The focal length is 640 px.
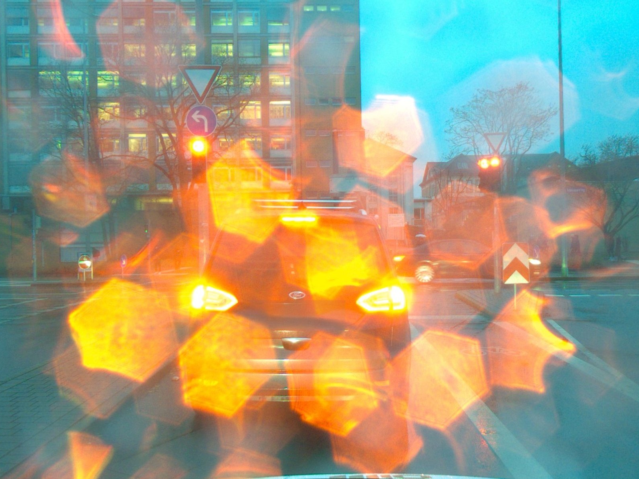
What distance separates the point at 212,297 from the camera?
4692mm

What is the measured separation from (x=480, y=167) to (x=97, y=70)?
7407 millimetres

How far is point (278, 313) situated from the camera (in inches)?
185

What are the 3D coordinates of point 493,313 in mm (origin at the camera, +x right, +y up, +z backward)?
(3356, -1375, -12344)

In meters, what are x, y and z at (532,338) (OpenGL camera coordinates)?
(3.26, -1.44, -9.77)

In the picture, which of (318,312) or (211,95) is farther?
(211,95)

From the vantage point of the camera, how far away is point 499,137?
50.3ft

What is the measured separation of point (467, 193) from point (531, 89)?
412 cm

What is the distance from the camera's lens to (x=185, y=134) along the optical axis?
1261 centimetres

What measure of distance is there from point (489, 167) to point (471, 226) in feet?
3.77

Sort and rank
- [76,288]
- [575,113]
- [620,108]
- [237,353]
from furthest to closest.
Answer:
[76,288] > [575,113] > [620,108] > [237,353]

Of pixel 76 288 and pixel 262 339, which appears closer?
pixel 262 339

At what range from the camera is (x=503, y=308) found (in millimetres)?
12307

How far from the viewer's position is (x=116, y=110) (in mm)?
12253

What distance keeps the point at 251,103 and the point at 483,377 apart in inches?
267

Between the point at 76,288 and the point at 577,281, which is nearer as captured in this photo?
the point at 577,281

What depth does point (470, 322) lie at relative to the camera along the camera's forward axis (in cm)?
1245

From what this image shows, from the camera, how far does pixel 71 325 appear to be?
2829cm

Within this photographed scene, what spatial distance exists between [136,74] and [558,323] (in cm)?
913

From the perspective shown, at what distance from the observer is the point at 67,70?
11747mm

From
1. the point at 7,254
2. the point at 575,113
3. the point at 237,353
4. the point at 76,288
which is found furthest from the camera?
the point at 7,254

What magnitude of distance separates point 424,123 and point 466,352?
5.85 meters

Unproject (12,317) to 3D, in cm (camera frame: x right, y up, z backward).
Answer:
(-1294, -316, -2779)
